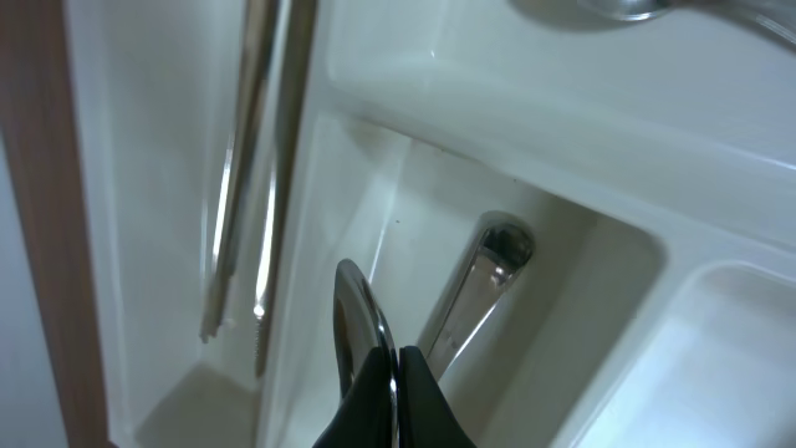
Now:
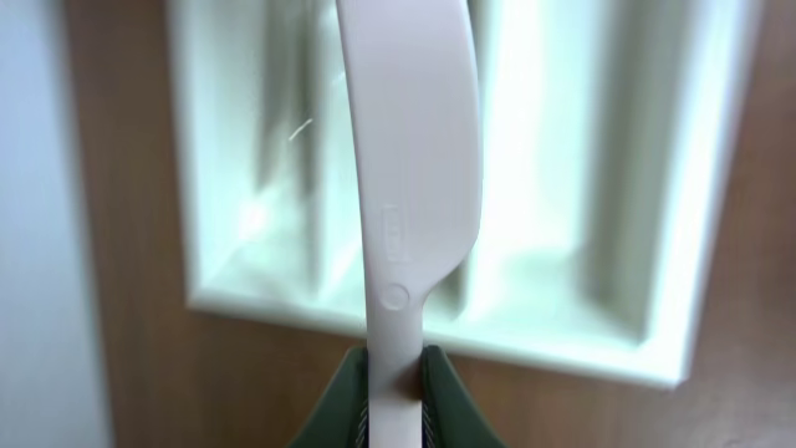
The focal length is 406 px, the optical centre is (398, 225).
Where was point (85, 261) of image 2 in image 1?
[32, 280]
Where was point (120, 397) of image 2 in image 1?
[74, 405]
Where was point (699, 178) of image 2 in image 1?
out of view
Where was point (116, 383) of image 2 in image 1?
[70, 393]
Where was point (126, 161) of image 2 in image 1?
[66, 208]
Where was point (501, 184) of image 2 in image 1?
out of view
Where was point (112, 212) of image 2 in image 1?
[55, 251]
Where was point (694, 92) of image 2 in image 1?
out of view
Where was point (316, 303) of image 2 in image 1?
out of view
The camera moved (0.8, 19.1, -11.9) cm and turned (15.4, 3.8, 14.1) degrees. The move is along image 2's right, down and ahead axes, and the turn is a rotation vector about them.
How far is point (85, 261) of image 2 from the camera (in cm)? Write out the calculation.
Same point in image 1: (32, 280)
Lens distortion: small
Without the rotation = (32, 280) rotated by (-15.4, -3.8, -14.1) degrees = (-23, 518)
Parallax in y = 518 − 261 = 257 px
Pixels from centre = 518 − 225 = 293 px
Depth = (focal length × move down − pixels from centre × move ahead) / parallax = (406 × 19.1 − 293 × (-11.9)) / 257 = (7754.6 − (-3486.7)) / 257 = 11241.3 / 257 = 43.7 cm
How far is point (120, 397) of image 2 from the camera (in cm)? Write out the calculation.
Same point in image 1: (74, 405)
Lens distortion: small
Without the rotation = (74, 405) rotated by (-15.4, -3.8, -14.1) degrees = (33, 683)
Parallax in y = 683 − 397 = 286 px
Pixels from centre = 683 − 225 = 458 px
Depth = (focal length × move down − pixels from centre × move ahead) / parallax = (406 × 19.1 − 458 × (-11.9)) / 286 = (7754.6 − (-5450.2)) / 286 = 13204.8 / 286 = 46.2 cm
